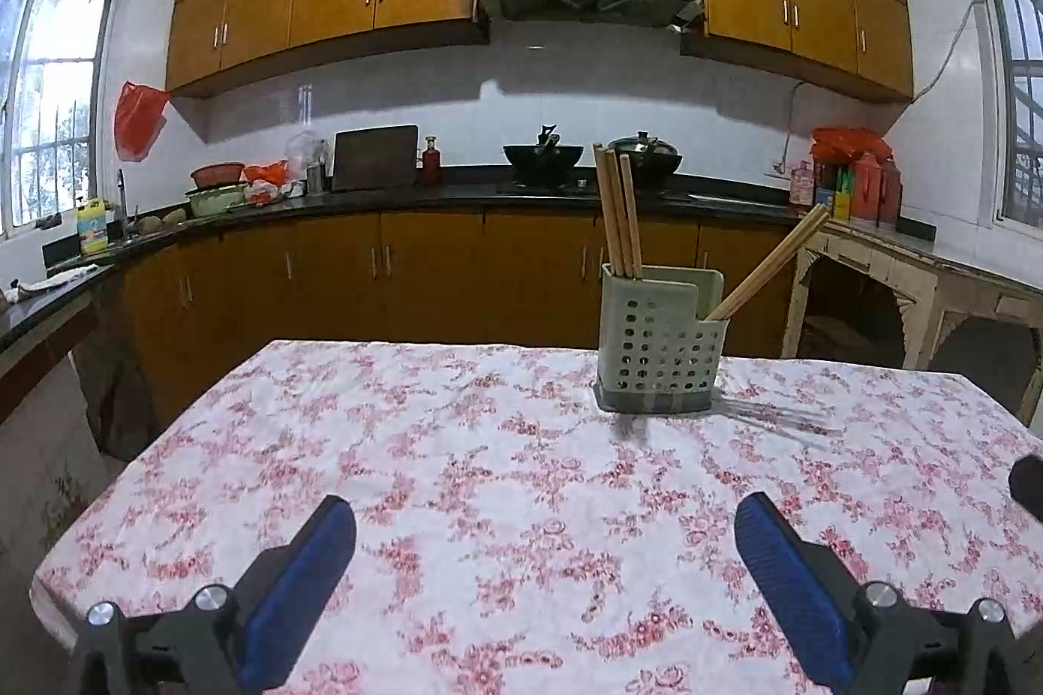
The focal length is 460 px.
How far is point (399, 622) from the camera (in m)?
0.239
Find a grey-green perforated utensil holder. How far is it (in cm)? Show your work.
Pixel: (659, 352)
Edges: (656, 413), (666, 267)
Span in the image = √((666 - 656)² + (413 - 267)²) = 146 px
Actual span ≈ 15.6 cm
Distance from the camera = focal length · actual span / span in the image = 460 · 15.6 / 146 = 49.2 cm
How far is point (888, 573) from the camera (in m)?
0.259
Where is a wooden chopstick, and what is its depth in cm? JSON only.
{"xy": [813, 223], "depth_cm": 36.6}
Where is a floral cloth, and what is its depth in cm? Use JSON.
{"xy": [546, 619], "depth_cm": 25.0}
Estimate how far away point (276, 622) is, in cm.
6.9
